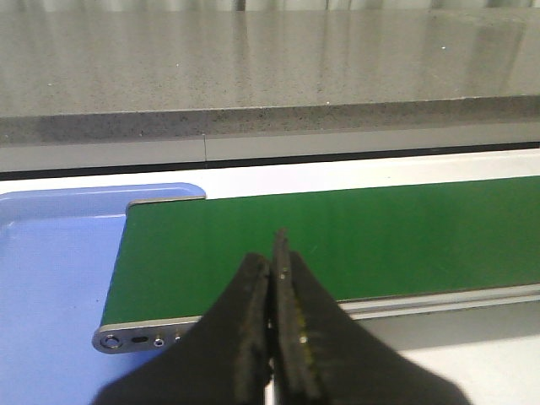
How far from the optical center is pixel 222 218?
16.14 inches

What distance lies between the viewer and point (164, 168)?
61.0 cm

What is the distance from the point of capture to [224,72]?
0.684 metres

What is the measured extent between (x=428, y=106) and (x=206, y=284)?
0.427m

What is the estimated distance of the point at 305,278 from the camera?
9.7cm

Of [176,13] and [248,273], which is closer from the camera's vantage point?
[248,273]

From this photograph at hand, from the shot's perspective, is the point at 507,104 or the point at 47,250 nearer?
the point at 47,250

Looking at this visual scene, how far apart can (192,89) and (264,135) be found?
13.0cm

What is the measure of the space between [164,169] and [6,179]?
0.699 ft

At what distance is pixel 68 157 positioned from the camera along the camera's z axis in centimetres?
57.9

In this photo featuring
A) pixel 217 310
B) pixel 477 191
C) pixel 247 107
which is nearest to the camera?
pixel 217 310

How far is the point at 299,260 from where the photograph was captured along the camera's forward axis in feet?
0.349

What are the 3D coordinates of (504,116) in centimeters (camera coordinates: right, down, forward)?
(34.8, -10.0, 62.3)

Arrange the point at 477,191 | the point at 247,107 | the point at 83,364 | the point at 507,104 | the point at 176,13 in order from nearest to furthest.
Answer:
1. the point at 83,364
2. the point at 477,191
3. the point at 247,107
4. the point at 507,104
5. the point at 176,13

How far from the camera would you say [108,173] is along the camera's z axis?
1.972 ft

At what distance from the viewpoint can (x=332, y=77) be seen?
26.31 inches

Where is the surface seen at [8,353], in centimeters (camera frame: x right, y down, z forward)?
(-22.4, 14.5, 35.4)

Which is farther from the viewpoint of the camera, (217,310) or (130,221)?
(130,221)

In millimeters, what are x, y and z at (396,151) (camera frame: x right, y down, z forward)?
(194, -50, 642)

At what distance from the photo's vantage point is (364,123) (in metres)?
0.601

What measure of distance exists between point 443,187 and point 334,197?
119 mm

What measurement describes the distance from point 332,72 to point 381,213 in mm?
340

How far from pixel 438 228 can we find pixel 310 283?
1.115 ft
